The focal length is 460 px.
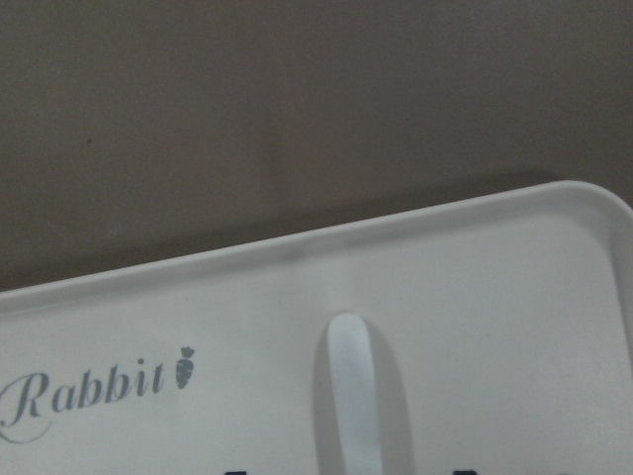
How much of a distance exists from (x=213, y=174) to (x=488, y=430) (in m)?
0.16

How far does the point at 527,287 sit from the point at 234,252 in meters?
0.12

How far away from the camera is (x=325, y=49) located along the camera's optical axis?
0.638ft

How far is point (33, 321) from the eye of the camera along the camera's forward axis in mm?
190

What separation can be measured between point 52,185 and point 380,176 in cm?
13.7

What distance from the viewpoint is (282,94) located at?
0.19 meters

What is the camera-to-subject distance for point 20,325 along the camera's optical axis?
19.0 centimetres

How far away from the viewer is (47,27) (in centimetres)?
19.2

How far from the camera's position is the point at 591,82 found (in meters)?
0.20

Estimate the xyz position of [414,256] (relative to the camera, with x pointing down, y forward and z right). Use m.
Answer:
(0.007, 0.194, 0.041)

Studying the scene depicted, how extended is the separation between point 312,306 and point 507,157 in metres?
0.10

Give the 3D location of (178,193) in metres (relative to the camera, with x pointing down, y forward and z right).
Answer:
(-0.020, 0.193, -0.058)

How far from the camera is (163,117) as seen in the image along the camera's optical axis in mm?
193

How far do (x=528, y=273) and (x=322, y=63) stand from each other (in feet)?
0.41

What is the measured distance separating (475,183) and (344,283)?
2.76 inches

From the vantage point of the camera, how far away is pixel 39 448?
19.0cm

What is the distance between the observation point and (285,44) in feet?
0.64

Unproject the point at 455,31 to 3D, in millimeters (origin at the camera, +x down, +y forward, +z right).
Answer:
(-89, 196, 59)
